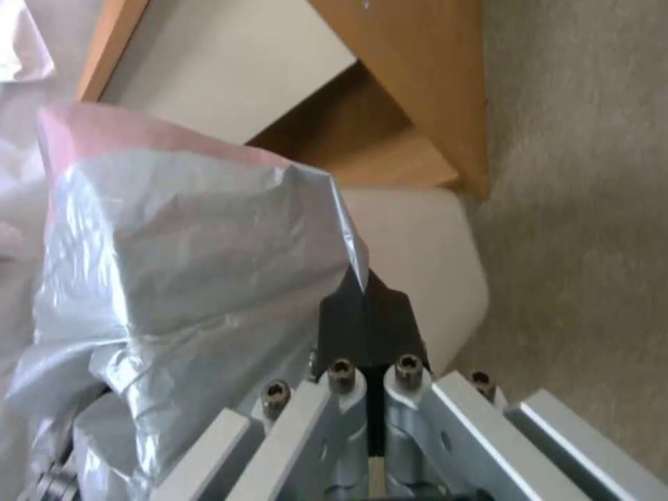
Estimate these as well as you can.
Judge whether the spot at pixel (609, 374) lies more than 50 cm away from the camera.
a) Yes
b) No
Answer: b) No
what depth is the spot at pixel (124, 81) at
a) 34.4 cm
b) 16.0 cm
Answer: a) 34.4 cm
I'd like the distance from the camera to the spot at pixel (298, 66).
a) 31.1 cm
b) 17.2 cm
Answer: a) 31.1 cm
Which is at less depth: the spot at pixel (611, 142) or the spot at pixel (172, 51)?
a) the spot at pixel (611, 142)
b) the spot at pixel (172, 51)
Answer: b) the spot at pixel (172, 51)
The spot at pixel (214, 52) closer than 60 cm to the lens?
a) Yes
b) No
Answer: a) Yes
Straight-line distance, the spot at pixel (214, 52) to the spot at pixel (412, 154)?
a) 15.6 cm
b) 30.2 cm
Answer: b) 30.2 cm
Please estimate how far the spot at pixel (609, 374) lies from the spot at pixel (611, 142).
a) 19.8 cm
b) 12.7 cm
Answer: a) 19.8 cm
